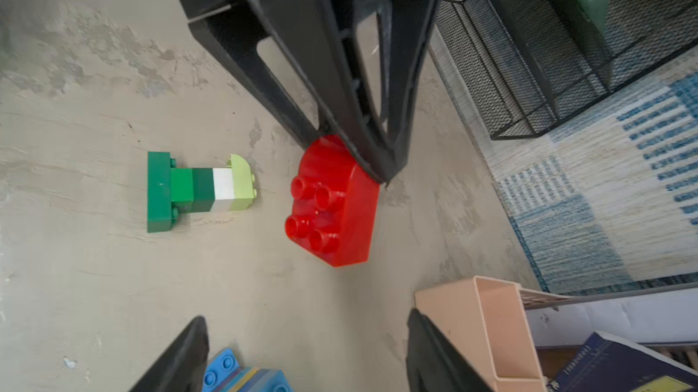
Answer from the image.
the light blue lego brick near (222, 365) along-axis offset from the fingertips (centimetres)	8.9
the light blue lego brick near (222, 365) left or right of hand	left
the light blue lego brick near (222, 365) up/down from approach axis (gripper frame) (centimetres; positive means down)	+15.5
